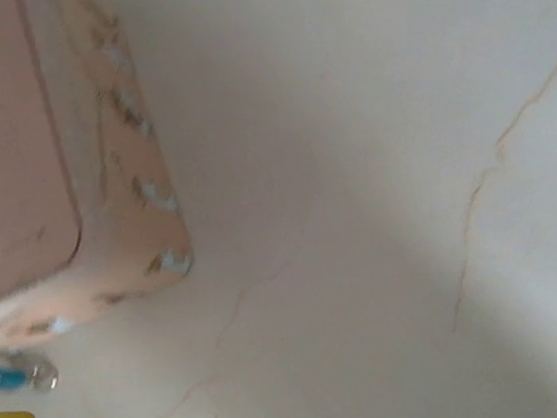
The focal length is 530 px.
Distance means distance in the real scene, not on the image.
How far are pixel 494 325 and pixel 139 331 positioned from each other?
0.579 ft

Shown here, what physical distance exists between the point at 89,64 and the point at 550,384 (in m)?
0.249

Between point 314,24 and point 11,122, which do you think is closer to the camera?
point 11,122

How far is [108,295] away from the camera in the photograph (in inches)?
10.07

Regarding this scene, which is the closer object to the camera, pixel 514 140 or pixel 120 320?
pixel 514 140

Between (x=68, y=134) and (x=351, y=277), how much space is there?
136 mm

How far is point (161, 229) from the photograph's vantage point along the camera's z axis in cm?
25.3

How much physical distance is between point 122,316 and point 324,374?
0.377 feet

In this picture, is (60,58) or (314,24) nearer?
(60,58)

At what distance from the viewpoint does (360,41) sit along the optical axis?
0.269 meters

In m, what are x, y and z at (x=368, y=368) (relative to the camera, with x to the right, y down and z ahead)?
(0.041, 0.073, 0.236)

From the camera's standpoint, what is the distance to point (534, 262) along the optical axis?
0.727 ft

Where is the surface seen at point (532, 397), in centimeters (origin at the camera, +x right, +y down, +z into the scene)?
(10.6, 7.9, 21.1)

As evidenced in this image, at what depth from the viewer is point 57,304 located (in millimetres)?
237

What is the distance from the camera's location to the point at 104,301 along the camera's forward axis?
0.868 feet

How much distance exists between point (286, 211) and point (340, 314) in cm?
5.8

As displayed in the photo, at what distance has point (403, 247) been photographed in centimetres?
24.1

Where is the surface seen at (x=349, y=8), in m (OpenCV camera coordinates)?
(0.036, -0.100, 0.274)

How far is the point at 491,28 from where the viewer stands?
0.813 feet

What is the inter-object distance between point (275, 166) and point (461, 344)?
4.84 inches

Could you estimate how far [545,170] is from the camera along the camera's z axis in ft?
0.747
